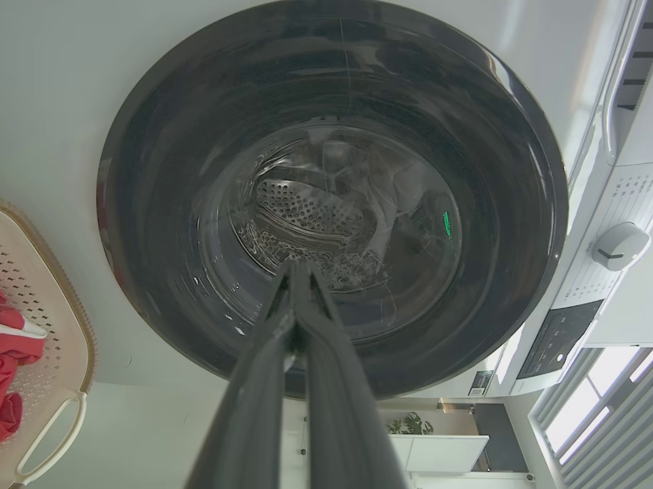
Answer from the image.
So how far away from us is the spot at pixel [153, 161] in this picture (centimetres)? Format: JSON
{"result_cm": 31.2}
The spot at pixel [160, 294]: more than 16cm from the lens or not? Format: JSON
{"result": true}
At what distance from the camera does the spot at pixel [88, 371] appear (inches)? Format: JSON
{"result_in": 15.9}
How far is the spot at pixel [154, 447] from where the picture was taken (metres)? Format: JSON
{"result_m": 0.854}
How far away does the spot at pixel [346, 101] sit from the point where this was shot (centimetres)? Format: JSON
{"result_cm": 29.6}
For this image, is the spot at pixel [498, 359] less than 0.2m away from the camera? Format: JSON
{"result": false}
